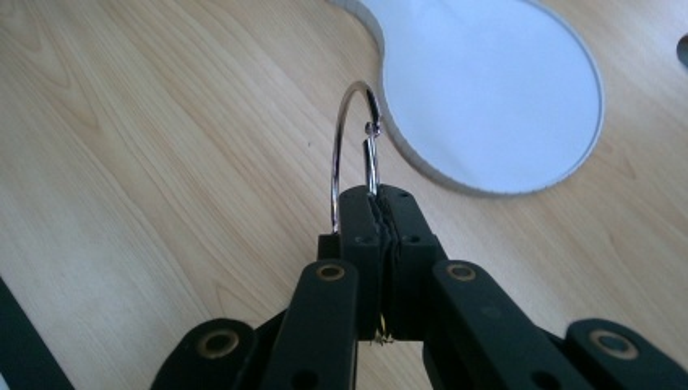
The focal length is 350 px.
* **foreground pick, the spot at pixel x=216, y=95 vs the spot at pixel x=432, y=317:** spot at pixel x=432, y=317
* **camera depth of the spot at pixel x=421, y=233 (mm):** 86
* **viewer distance to the spot at pixel x=273, y=218 (mm):** 239
* **the spot at pixel x=421, y=233–the spot at pixel x=485, y=121 distance (mm):** 195
